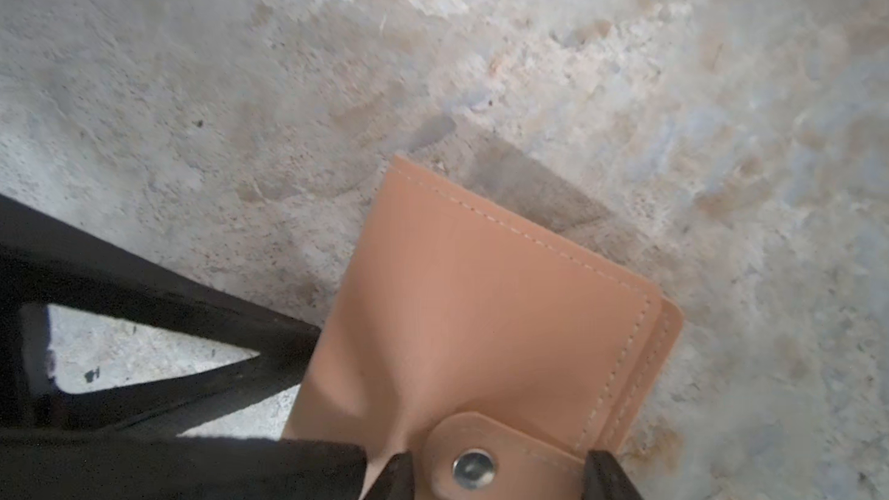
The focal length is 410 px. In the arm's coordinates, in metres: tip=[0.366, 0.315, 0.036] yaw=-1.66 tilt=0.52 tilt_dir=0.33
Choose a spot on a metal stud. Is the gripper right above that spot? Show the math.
Metal stud: at (473, 467)
Where the gripper would land: (508, 442)
Error right in the picture ≈ -0.002 m
Error up in the picture ≈ 0.007 m (measured in the arm's xy plane; from this camera angle, the point appears below the landing spot)
Picture right, in the arm's axes = (cos(yaw), sin(yaw)) = (cos(-1.66), sin(-1.66)) = (-0.089, -0.996)
Picture up, in the arm's axes = (-sin(yaw), cos(yaw)) = (0.996, -0.089)
Move = error right × picture right + error up × picture up = -0.002 × (-0.089, -0.996) + 0.007 × (0.996, -0.089) = (0.007, 0.001) m
New position = tip + move = (0.366, 0.315) + (0.007, 0.001) = (0.373, 0.316) m
Length of the move = √(0.007² + 0.001²) = 0.007 m
Lined up (within 0.02 m)? 0.007 < 0.02, so yes
